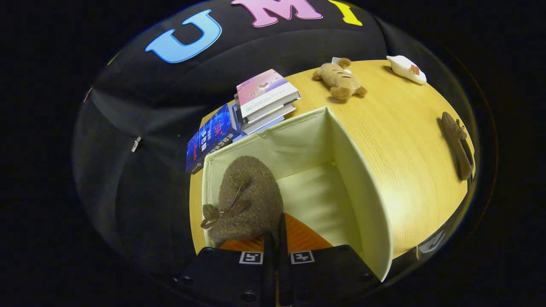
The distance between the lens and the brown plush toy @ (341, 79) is 31.5 centimetres.
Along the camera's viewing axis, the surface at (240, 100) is 36.5 centimetres out.
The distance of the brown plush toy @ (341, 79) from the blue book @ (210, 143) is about 46.6 centimetres.
